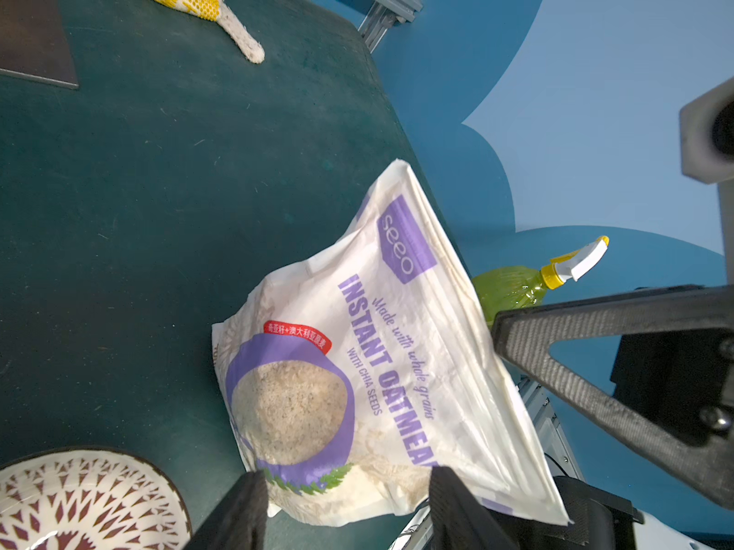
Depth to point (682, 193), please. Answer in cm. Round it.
44 cm
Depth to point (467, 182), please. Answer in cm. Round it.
59 cm
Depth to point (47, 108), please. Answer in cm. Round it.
23 cm
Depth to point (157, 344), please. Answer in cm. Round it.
22 cm
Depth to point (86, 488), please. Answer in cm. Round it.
14 cm
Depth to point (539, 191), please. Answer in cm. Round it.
53 cm
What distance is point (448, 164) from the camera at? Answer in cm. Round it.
60 cm
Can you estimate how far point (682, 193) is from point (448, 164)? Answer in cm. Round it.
32 cm
